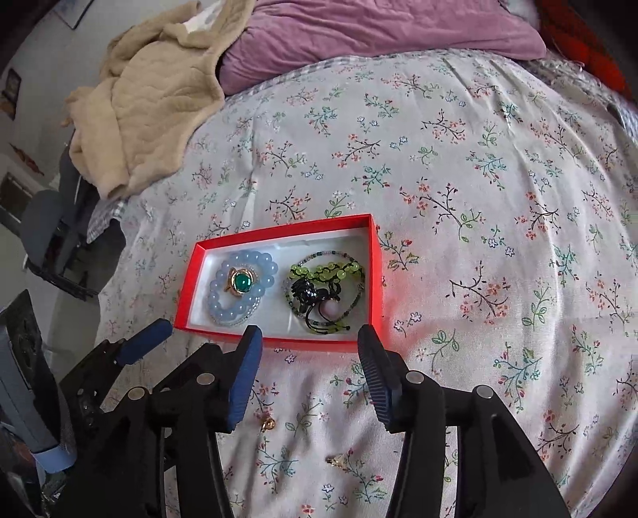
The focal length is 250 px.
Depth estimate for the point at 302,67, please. 37 cm
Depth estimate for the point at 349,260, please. 18 cm
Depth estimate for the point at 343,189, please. 25 cm
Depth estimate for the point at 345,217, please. 18 cm
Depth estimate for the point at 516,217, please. 16 cm
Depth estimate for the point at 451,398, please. 7 cm
